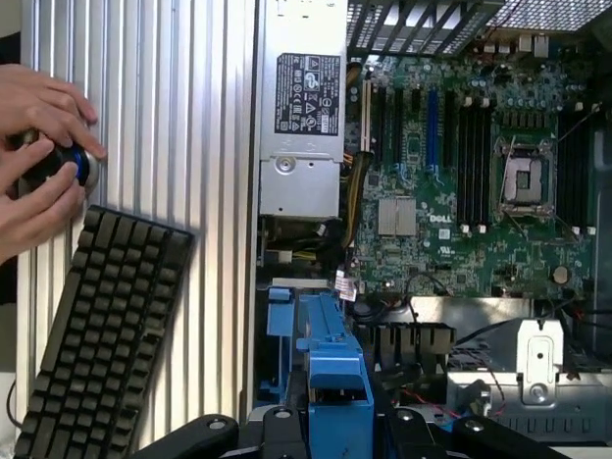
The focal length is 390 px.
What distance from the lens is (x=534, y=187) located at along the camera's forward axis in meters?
0.468

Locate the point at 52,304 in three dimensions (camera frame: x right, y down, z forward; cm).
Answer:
(-30.8, 9.1, 46.1)

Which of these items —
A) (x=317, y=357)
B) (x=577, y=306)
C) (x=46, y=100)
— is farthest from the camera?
(x=577, y=306)

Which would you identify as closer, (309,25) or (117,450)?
(309,25)

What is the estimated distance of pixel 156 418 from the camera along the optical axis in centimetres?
46.1

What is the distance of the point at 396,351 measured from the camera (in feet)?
1.283

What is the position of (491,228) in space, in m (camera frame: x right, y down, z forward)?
(0.225, -0.002, 0.467)

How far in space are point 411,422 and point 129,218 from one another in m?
0.408

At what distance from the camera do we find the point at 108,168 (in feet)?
1.526

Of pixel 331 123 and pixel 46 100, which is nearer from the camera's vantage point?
pixel 331 123

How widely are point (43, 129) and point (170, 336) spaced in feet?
0.891

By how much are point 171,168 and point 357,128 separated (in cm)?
22.9

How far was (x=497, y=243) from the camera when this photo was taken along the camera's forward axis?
467 mm

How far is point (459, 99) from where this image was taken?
46.7cm

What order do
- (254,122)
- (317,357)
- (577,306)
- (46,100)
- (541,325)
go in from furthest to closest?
1. (577,306)
2. (46,100)
3. (541,325)
4. (254,122)
5. (317,357)

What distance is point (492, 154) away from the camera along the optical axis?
46.6 centimetres

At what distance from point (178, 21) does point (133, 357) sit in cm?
40.5

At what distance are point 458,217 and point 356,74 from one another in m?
0.206

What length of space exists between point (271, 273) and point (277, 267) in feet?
0.035

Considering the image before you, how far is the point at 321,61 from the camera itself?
309 millimetres

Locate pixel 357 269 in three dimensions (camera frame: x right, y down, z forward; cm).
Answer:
(6.1, 4.7, 45.7)

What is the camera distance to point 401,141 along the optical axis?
456 millimetres

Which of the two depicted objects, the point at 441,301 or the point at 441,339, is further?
the point at 441,301
